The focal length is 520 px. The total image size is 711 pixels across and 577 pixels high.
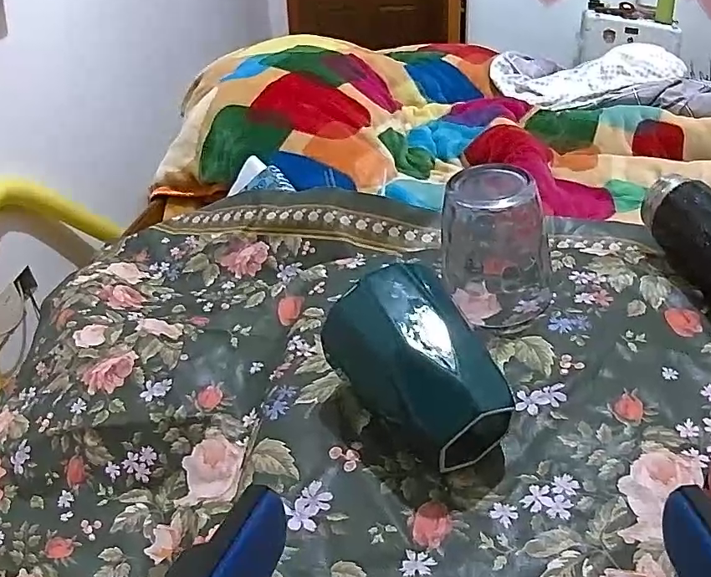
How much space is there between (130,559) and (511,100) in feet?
2.736

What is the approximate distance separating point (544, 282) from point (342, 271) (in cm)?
14.8

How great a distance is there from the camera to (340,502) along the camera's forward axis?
9.07 inches

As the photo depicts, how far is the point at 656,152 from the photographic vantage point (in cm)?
66.9

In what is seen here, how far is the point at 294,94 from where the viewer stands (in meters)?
0.716

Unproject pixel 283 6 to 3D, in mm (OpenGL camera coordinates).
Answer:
(-473, 1543, -2519)

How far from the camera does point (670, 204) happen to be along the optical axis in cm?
30.5

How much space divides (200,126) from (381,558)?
733mm

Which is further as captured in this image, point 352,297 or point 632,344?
point 632,344

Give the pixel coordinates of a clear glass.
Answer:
[495,249]

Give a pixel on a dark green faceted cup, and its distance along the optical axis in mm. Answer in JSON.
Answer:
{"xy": [420, 370], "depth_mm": 216}

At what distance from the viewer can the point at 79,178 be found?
132.7cm

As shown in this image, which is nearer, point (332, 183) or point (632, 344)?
point (632, 344)

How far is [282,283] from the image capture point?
0.393m

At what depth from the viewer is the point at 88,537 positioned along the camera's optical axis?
274 millimetres

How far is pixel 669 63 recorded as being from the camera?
0.842 meters

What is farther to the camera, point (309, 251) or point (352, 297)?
point (309, 251)

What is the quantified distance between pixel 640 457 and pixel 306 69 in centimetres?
74.1

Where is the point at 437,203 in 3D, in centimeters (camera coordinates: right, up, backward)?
(9.2, 10.0, -59.0)
